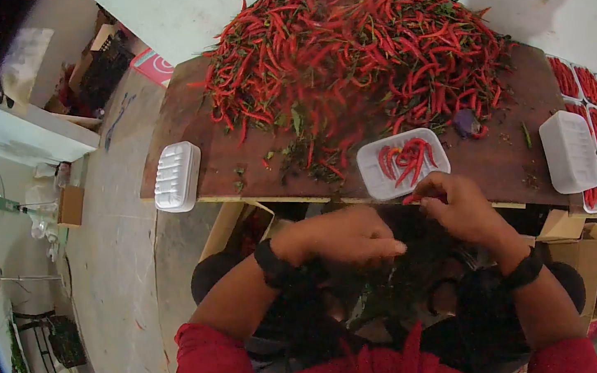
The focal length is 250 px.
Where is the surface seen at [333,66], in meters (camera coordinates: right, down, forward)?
(0.049, -0.206, 0.398)

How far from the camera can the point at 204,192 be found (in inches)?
19.14

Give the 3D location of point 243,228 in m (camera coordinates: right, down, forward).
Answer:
(-0.158, 0.114, 0.697)

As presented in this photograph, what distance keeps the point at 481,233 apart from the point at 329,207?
239mm

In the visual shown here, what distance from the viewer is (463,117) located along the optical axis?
349mm

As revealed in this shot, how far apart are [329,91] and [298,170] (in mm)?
148

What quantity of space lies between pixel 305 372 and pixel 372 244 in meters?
0.22

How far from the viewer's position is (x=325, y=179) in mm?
407

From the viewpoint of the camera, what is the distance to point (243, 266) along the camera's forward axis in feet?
0.98

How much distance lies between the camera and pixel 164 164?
1.543 ft

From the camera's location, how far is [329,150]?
0.42m

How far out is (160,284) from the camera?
33.17 inches

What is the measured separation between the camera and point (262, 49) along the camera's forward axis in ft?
1.32

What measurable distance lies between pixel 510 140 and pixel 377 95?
9.97 inches

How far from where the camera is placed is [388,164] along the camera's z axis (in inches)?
14.80

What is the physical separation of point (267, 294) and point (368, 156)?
0.25m

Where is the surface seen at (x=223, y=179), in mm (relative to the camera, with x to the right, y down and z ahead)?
(-146, -15, 476)
